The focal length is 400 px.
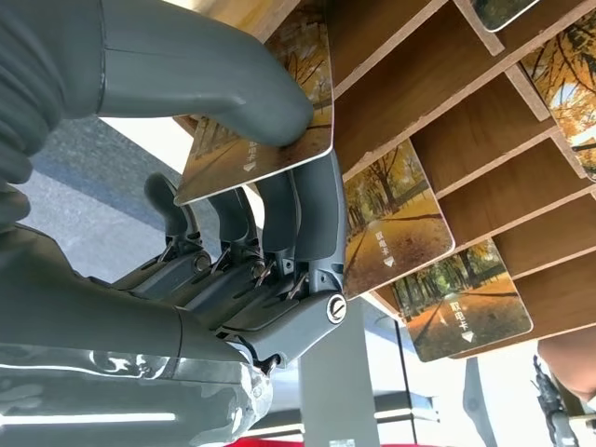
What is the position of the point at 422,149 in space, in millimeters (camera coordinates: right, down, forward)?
(46, -27, 146)

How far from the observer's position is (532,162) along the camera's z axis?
0.432 ft

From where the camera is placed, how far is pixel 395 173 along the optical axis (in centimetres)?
14.7

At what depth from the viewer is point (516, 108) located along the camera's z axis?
11.7cm

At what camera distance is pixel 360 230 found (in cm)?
15.7

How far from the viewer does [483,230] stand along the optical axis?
0.140m

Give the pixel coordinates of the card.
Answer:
[230,166]

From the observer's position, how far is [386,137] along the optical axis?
0.420 feet

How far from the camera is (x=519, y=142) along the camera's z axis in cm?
11.4

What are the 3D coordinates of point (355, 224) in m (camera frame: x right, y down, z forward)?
(0.023, 0.001, 0.159)

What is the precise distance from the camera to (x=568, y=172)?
122 mm
